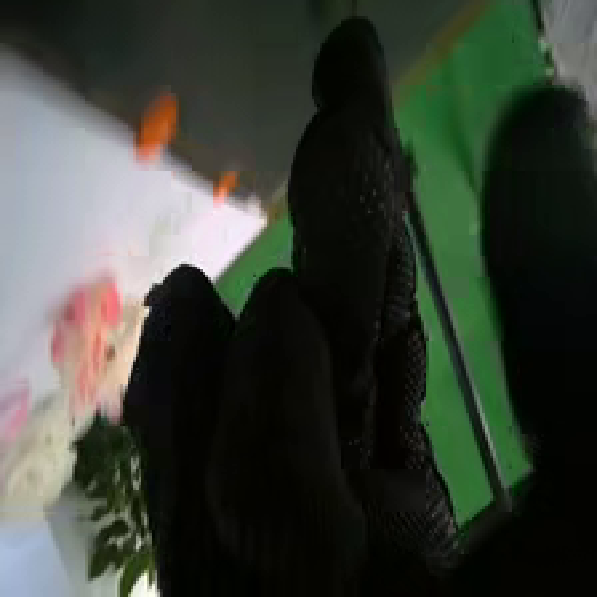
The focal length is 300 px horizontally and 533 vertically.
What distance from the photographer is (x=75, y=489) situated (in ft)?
8.46

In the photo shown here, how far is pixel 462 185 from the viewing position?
1.25 m

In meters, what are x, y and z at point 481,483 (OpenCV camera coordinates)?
(0.824, 0.484, 1.370)

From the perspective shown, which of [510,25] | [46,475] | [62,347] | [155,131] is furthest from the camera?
[510,25]

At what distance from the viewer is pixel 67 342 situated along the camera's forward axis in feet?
0.52

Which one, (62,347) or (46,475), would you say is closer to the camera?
(62,347)

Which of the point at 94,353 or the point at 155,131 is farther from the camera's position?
the point at 94,353

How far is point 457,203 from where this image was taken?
124.8 centimetres

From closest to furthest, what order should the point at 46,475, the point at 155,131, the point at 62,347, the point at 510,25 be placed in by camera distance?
the point at 155,131 < the point at 62,347 < the point at 46,475 < the point at 510,25

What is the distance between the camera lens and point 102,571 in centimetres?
254.4

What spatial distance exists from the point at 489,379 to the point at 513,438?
0.18 m

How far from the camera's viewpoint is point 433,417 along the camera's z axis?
1344 mm

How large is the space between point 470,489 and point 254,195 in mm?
1483

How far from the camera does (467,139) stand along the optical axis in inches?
48.67

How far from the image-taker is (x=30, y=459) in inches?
9.27

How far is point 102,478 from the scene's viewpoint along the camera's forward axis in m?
2.66

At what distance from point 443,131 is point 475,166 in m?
0.16

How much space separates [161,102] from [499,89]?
4.863 ft

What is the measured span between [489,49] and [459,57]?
0.12 metres

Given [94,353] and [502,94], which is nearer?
[94,353]

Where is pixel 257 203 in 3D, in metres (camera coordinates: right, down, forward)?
(-0.041, -0.048, 0.279)

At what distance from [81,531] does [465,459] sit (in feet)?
9.64

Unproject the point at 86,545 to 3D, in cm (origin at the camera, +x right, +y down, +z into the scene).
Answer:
(-181.8, 118.6, 252.5)
